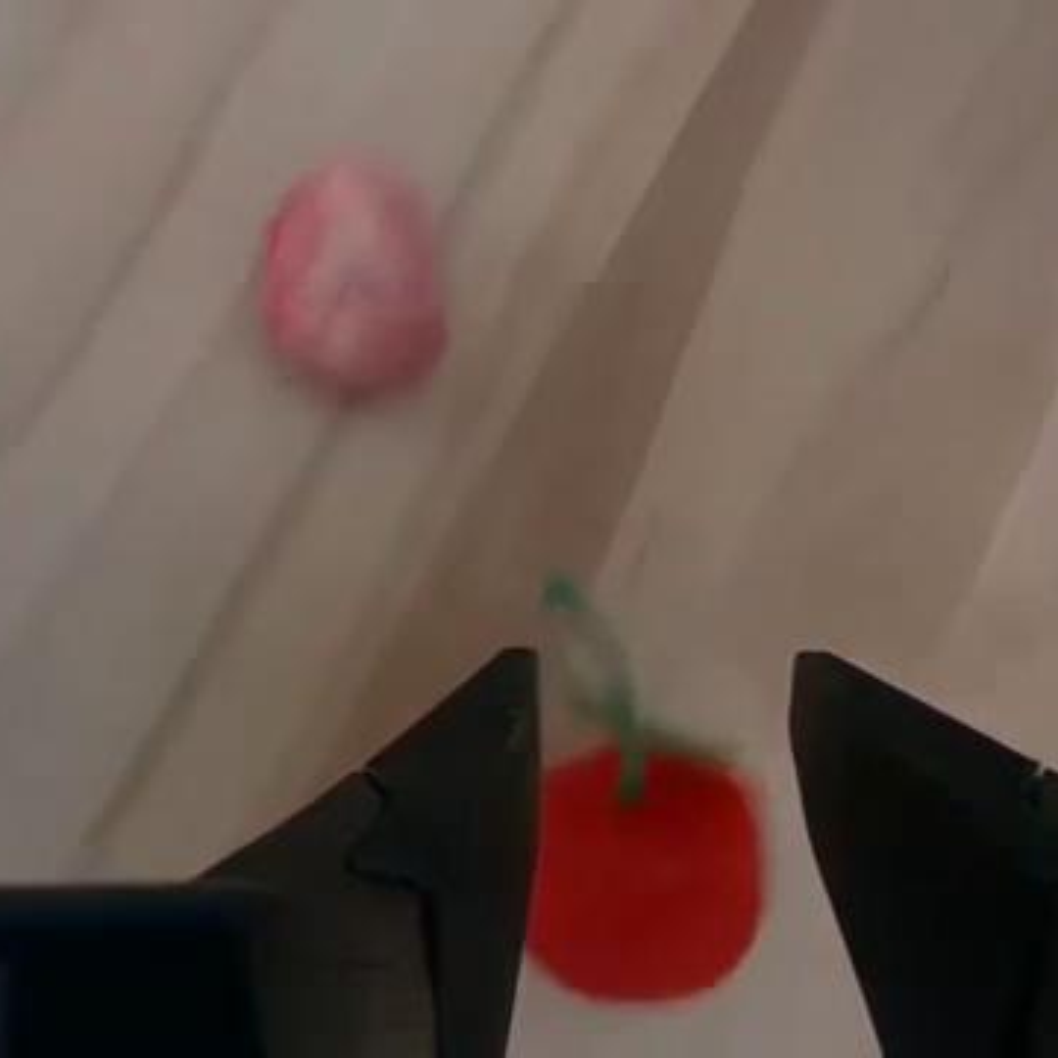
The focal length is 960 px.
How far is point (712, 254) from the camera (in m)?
0.175
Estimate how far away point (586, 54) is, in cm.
17.1
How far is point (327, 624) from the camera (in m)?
0.148
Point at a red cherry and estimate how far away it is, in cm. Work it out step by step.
Location: (648, 871)
Edges: (638, 1001), (659, 752)
Apparent size = √((659 − 638)² + (1001 − 752)²) = 250 px
True size ≈ 3.6 cm
Distance from the camera = focal length × true size / apparent size = 960 × 3.6 / 250 = 13.8 cm
